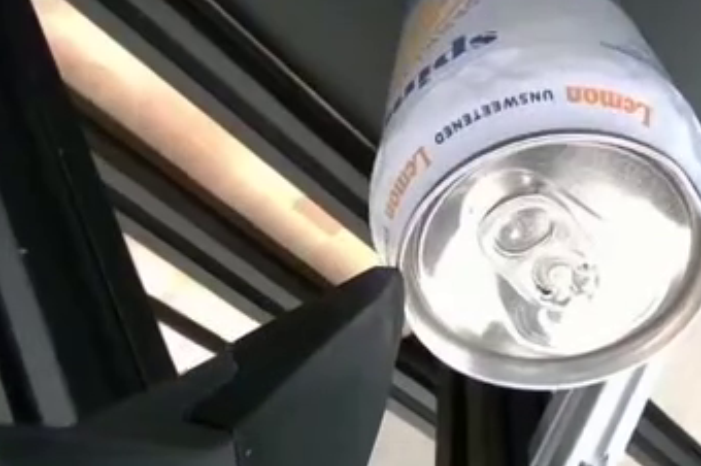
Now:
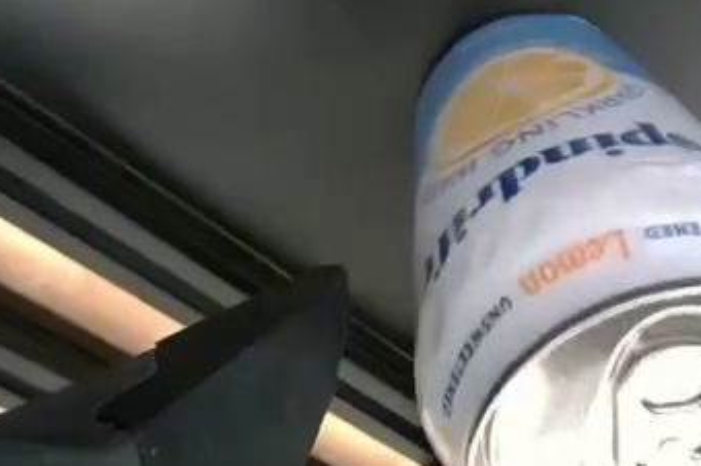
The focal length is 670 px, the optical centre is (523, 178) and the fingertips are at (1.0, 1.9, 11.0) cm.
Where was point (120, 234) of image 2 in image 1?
[181, 38]
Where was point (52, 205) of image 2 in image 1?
[131, 9]
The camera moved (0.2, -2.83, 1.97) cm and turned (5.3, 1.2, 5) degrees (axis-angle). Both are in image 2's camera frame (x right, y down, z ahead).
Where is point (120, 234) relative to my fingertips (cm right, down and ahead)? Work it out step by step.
Match in image 1: (181, 38)
Lens distortion: small
Corrected for the turn = (181, 38) rotated by (-5.3, -1.2, -5) degrees = (159, 131)
Shift in y = 131 - 234 = -103 px
Pixels from centre = 131 - 178 = -47 px
Depth = (focal length · move down - pixels from centre · move ahead) / shift = (670 · (-2.83) - (-47) · 1.97) / (-103) = (-1896.1 - (-92.59)) / (-103) = -1803.51 / (-103) = 17.5 cm
Right of the camera = (x - centre x) · depth / focal length = (120 - 523) · 17.5 / 670 = -10.5 cm
Down from the camera = (y - centre y) · depth / focal length = (234 - 178) · 17.5 / 670 = 1.5 cm
Offset = (right, down, depth) - fingertips = (-10.5, 1.5, 17.5) - (1.0, 1.9, 11.0) = (-11.5, -0.4, 6.5) cm
Between the fingers? no
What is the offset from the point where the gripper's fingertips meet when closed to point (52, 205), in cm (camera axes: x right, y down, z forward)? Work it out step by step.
Match in image 1: (131, 9)
Lens distortion: small
Corrected for the turn = (131, 9) rotated by (-5.3, -1.2, -5) degrees = (108, 107)
Shift in y = 107 - 205 = -98 px
Pixels from centre = 107 - 178 = -71 px
Depth = (focal length · move down - pixels from centre · move ahead) / shift = (670 · (-2.83) - (-71) · 1.97) / (-98) = (-1896.1 - (-139.87)) / (-98) = -1756.23 / (-98) = 17.9 cm
Right of the camera = (x - centre x) · depth / focal length = (52 - 523) · 17.9 / 670 = -12.6 cm
Down from the camera = (y - centre y) · depth / focal length = (205 - 178) · 17.9 / 670 = 0.7 cm
Offset = (right, down, depth) - fingertips = (-12.6, 0.7, 17.9) - (1.0, 1.9, 11.0) = (-13.6, -1.2, 6.9) cm
Between the fingers? no
